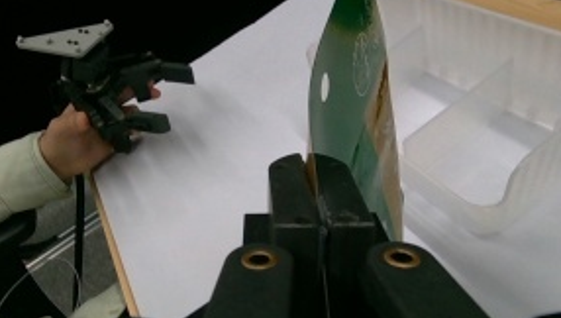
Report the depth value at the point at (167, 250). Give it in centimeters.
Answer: About 43 centimeters
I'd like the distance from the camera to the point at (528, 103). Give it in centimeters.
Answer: About 38 centimeters
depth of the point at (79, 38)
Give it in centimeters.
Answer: About 43 centimeters
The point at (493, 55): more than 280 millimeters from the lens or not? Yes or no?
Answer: Yes
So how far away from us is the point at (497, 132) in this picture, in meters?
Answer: About 0.39 meters
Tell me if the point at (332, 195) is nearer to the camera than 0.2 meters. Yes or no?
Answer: Yes
